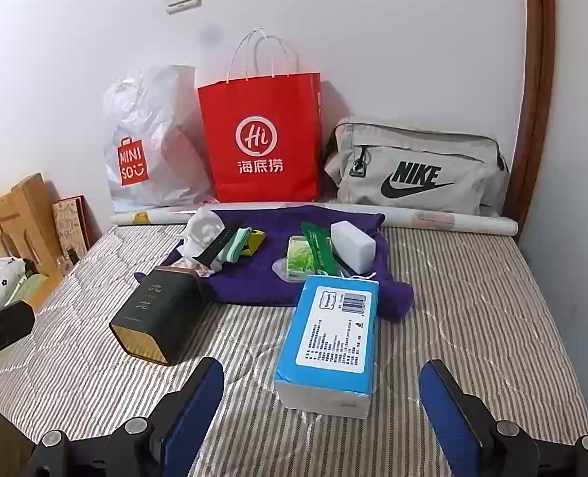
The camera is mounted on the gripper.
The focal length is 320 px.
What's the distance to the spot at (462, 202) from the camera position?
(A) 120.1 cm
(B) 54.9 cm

(B)

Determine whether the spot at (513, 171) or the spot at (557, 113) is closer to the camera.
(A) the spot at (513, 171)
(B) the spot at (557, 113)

(B)

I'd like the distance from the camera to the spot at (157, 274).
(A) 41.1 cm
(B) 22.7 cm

(A)

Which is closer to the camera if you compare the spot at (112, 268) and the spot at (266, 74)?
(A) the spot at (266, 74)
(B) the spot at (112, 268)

(B)

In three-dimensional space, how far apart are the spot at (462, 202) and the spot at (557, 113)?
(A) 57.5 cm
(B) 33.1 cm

(B)

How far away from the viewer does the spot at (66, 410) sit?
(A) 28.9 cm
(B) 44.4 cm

(A)

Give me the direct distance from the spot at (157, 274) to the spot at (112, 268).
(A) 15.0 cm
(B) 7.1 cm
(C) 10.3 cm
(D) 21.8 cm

(D)

